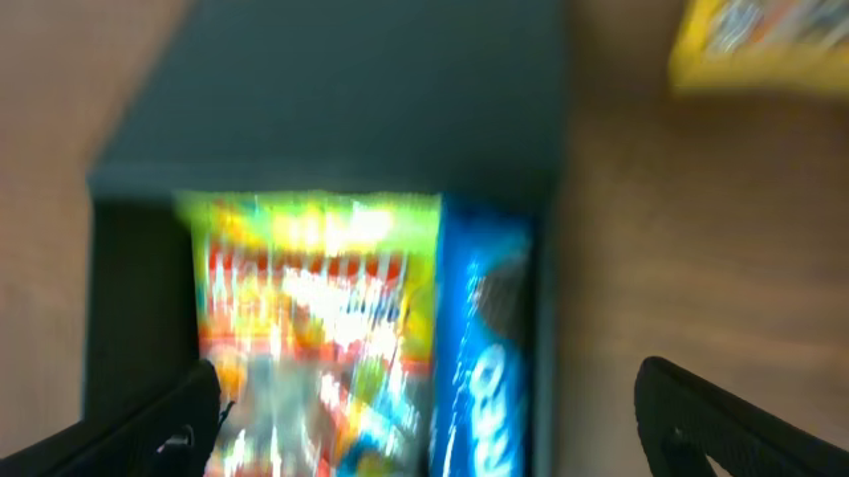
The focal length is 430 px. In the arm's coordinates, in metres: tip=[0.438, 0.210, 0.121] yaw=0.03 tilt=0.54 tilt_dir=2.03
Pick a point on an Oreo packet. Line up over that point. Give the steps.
Oreo packet: at (491, 358)
Going straight down, the gripper lands at: (473, 331)
Offset right in the picture ~ 0.007 m
Offset up in the picture ~ -0.011 m
Picture right, in the arm's axes = (cos(yaw), sin(yaw)) = (cos(0.03), sin(0.03)) = (1.000, 0.030)
Picture up, in the arm's axes = (-sin(yaw), cos(yaw)) = (-0.030, 1.000)
Move = offset right * picture right + offset up * picture up = 0.007 * (1.000, 0.030) + (-0.011) * (-0.030, 1.000) = (0.007, -0.011) m
Goal = tip + move = (0.438, 0.210) + (0.007, -0.011) = (0.445, 0.199) m
Distance to move = sqrt(0.007**2 + (-0.011)**2) = 0.013 m
Lined up before moving (within 0.02 m)? 0.013 < 0.02, so yes
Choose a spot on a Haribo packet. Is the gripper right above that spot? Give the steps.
Haribo packet: at (312, 330)
Going straight down, the gripper lands at: (473, 331)
Offset right in the picture ~ -0.087 m
Offset up in the picture ~ -0.006 m
Picture right, in the arm's axes = (cos(yaw), sin(yaw)) = (cos(0.03), sin(0.03)) = (1.000, 0.030)
Picture up, in the arm's axes = (-sin(yaw), cos(yaw)) = (-0.030, 1.000)
Move = offset right * picture right + offset up * picture up = -0.087 * (1.000, 0.030) + (-0.006) * (-0.030, 1.000) = (-0.087, -0.009) m
Goal = tip + move = (0.438, 0.210) + (-0.087, -0.009) = (0.351, 0.201) m
Distance to move = sqrt((-0.087)**2 + (-0.009)**2) = 0.087 m
Lined up (within 0.02 m)? 0.087 >= 0.02, so no
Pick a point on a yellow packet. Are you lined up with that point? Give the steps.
Yellow packet: at (768, 39)
Going straight down, the gripper lands at: (473, 331)
Offset right in the picture ~ 0.125 m
Offset up in the picture ~ 0.125 m
Picture right, in the arm's axes = (cos(yaw), sin(yaw)) = (cos(0.03), sin(0.03)) = (1.000, 0.030)
Picture up, in the arm's axes = (-sin(yaw), cos(yaw)) = (-0.030, 1.000)
Move = offset right * picture right + offset up * picture up = 0.125 * (1.000, 0.030) + 0.125 * (-0.030, 1.000) = (0.121, 0.129) m
Goal = tip + move = (0.438, 0.210) + (0.121, 0.129) = (0.559, 0.339) m
Distance to move = sqrt(0.121**2 + 0.129**2) = 0.177 m
Lined up (within 0.02 m)? 0.177 >= 0.02, so no
